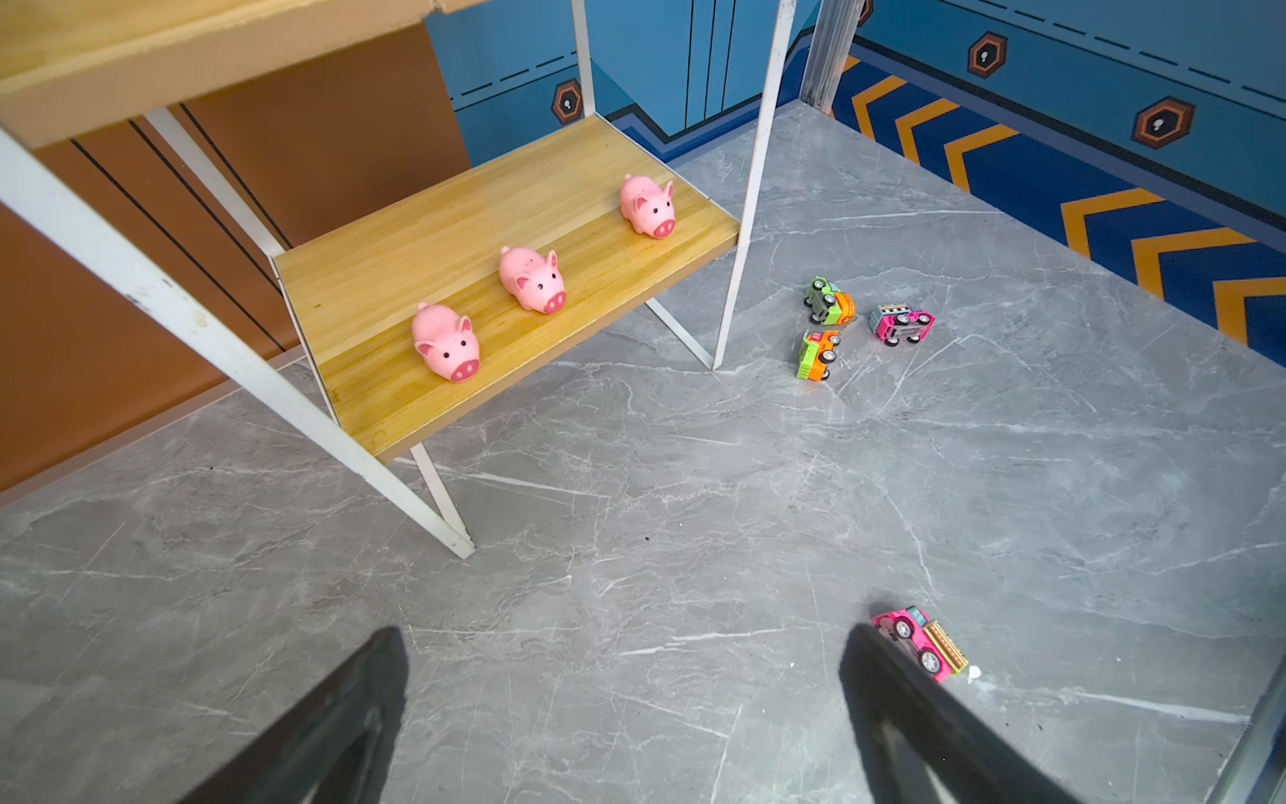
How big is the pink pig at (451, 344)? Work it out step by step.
Physical span: about 4.1 cm
Edge pixels: (412, 325), (479, 358)
Apparent span = sqrt((479 - 412)^2 + (358 - 325)^2) = 75 px
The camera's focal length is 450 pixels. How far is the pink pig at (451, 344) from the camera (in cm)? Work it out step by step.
Depth = focal length * physical span / apparent span = 450 * 4.1 / 75 = 24.6 cm
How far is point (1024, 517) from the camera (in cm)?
37.6
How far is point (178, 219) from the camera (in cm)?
39.5
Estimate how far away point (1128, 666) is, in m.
0.321
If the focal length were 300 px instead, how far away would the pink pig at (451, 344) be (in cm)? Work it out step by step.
Depth = focal length * physical span / apparent span = 300 * 4.1 / 75 = 16.4 cm
